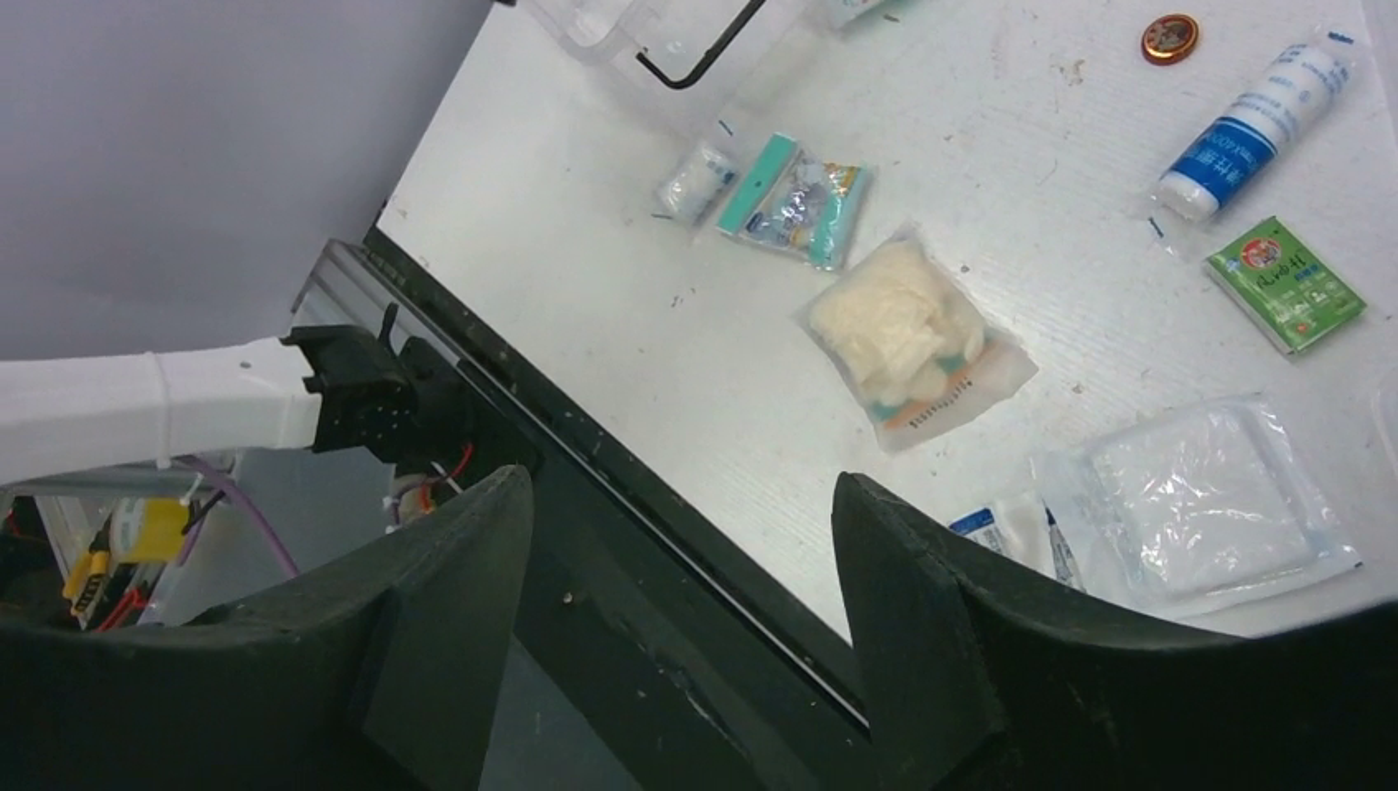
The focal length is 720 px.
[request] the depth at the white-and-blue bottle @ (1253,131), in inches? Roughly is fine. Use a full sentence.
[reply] The white-and-blue bottle @ (1253,131) appears at a camera distance of 13 inches.
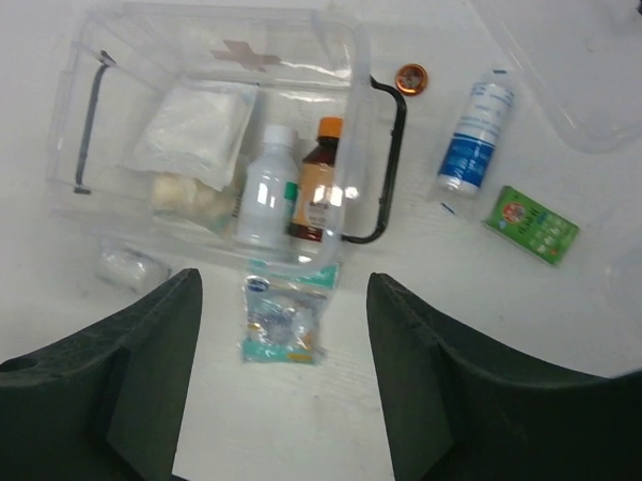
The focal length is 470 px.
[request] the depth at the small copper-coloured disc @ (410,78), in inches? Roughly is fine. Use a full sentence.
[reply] The small copper-coloured disc @ (410,78) appears at a camera distance of 15 inches.
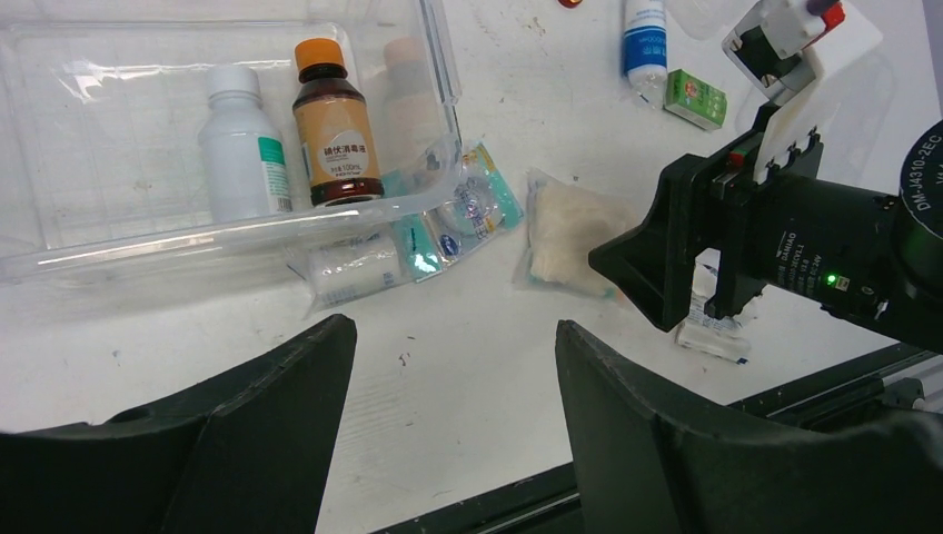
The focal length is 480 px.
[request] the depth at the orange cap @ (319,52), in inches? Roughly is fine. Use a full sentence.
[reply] The orange cap @ (319,52) appears at a camera distance of 11 inches.
